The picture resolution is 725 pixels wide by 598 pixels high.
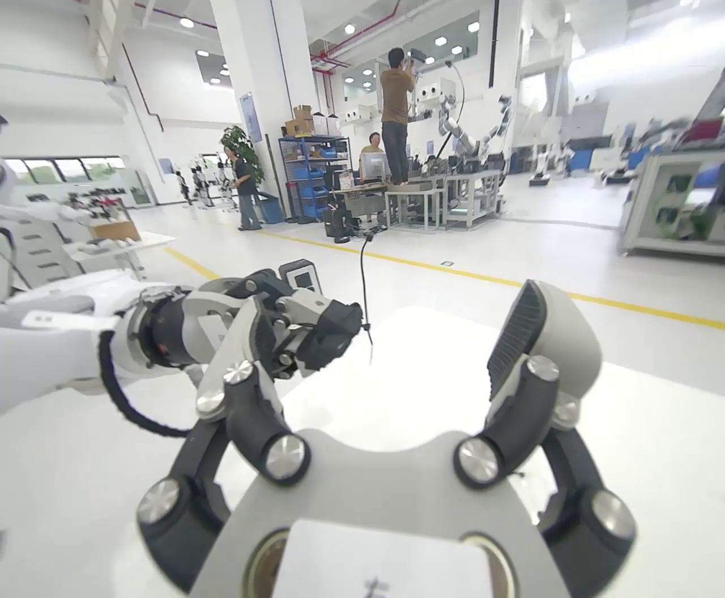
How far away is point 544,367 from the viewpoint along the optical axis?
0.073 meters

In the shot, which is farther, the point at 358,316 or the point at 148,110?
the point at 148,110

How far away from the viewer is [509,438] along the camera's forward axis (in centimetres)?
6.0

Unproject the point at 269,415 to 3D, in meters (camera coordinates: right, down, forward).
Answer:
(-0.031, 0.037, 0.068)

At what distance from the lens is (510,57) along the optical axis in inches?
199.09

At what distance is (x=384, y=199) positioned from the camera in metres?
4.177

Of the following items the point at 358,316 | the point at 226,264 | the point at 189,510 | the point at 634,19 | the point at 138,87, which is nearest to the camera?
the point at 189,510

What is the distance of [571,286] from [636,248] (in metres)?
1.270

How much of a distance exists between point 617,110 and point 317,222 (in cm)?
618.6

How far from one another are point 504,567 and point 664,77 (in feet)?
23.503

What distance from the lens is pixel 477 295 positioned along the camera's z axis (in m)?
2.065

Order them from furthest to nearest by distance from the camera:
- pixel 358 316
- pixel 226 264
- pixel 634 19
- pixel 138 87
pixel 138 87, pixel 634 19, pixel 226 264, pixel 358 316

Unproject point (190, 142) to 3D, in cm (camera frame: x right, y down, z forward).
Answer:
(-459.9, -324.8, 596.5)

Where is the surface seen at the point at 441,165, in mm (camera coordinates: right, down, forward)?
(903, -1807, 3979)

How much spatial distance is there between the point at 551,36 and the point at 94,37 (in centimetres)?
914.6

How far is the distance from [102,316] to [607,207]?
18.423 feet

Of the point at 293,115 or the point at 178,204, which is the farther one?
the point at 178,204

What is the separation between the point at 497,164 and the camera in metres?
4.173

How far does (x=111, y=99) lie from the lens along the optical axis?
5300 millimetres

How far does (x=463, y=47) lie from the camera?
5443mm

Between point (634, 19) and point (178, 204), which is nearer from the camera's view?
point (634, 19)

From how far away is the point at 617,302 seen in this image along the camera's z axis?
181.2 centimetres

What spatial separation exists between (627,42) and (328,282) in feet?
22.185
